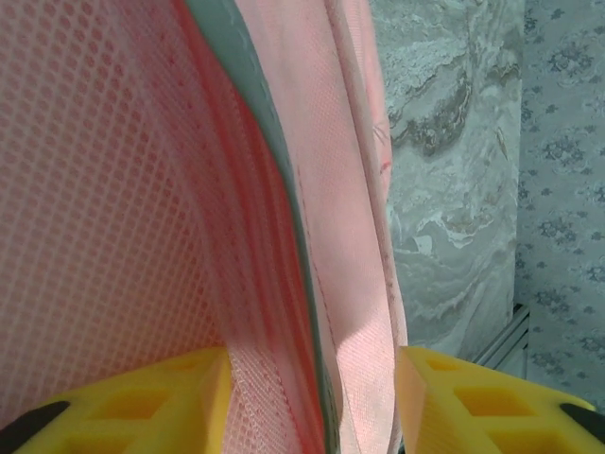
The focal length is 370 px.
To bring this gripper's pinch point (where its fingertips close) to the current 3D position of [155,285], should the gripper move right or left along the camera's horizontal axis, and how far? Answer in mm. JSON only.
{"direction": "left", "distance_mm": 33}

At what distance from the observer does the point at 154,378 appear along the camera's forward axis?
0.073 metres

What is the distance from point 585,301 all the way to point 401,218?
1.320ft

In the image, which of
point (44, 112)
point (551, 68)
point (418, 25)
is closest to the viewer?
point (44, 112)

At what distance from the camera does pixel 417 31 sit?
1.003 feet

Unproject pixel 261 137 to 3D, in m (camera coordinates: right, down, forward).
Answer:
(-0.009, -0.017, 0.071)

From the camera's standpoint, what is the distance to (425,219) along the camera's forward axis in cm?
35.7

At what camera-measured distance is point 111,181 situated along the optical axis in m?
0.069

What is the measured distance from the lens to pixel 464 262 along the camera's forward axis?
1.391ft

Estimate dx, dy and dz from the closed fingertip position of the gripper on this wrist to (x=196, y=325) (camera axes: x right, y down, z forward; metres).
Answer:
(-0.026, -0.013, -0.011)

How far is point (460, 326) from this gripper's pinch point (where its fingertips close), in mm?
404

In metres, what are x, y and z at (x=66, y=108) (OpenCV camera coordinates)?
(-0.042, -0.021, 0.064)

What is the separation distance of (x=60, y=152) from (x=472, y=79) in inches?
15.77

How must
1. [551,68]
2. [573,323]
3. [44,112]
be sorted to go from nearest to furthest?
[44,112]
[551,68]
[573,323]

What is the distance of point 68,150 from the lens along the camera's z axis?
6.5 centimetres

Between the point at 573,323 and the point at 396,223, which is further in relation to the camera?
the point at 573,323

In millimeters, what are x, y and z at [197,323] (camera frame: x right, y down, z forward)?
(-25, 21, 82)

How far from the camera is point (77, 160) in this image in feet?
0.217

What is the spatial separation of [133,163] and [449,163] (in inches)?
13.79

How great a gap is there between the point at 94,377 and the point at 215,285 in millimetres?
29

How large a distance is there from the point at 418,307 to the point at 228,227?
0.332 metres

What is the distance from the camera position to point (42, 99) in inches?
2.45

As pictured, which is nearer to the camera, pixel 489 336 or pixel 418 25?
pixel 418 25

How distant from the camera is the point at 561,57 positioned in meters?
0.472

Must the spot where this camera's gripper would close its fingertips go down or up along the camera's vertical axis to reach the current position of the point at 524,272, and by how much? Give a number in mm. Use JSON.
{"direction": "down", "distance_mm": 38}

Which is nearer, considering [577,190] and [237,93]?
[237,93]

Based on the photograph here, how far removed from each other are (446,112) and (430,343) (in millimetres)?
241
